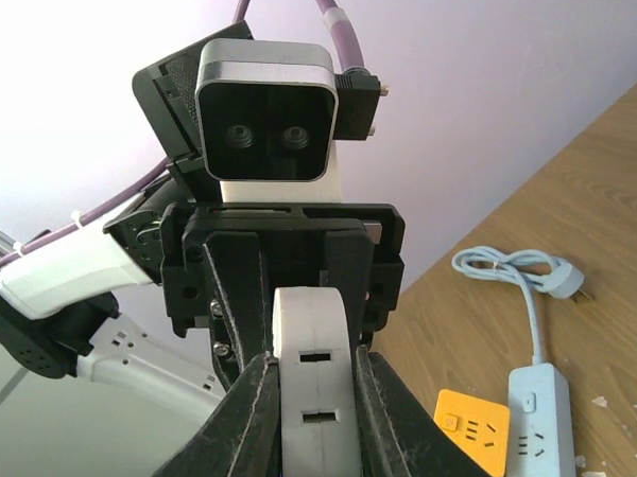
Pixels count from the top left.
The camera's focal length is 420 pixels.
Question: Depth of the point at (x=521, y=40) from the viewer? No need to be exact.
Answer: Approximately 0.61 metres.

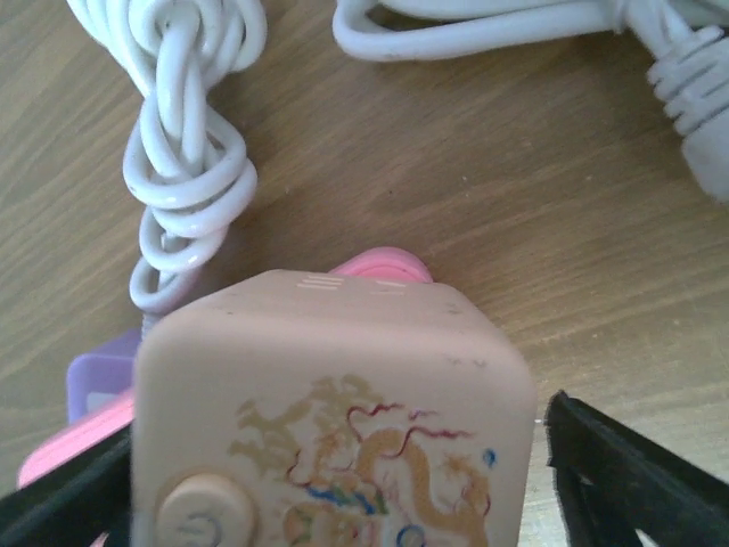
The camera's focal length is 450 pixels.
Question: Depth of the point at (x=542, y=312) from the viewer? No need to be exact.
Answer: Approximately 0.13 metres.

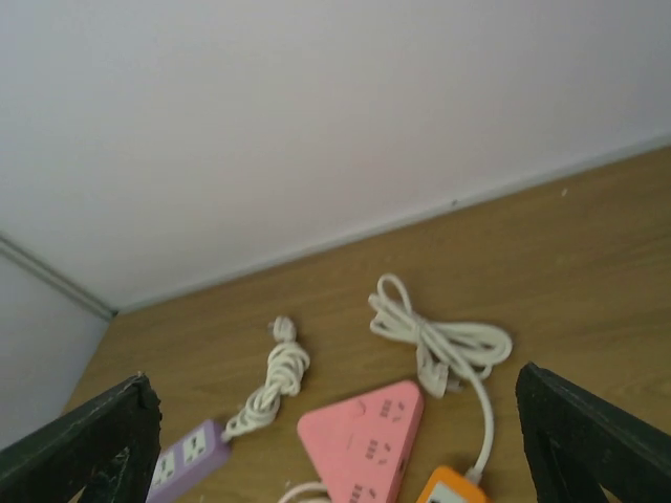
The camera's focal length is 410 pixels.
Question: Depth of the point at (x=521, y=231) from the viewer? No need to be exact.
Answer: Approximately 0.52 metres.

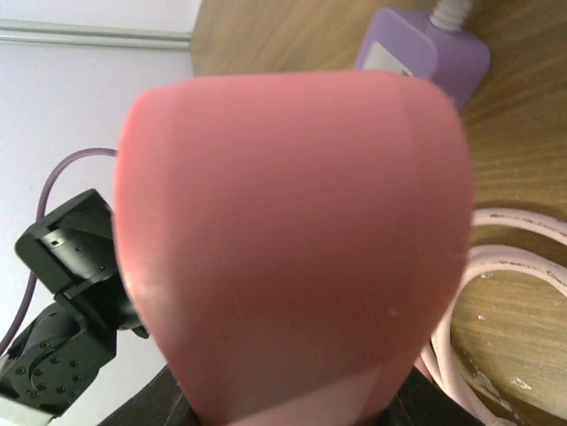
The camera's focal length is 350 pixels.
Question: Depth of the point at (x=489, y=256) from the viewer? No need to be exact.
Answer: Approximately 0.15 metres.

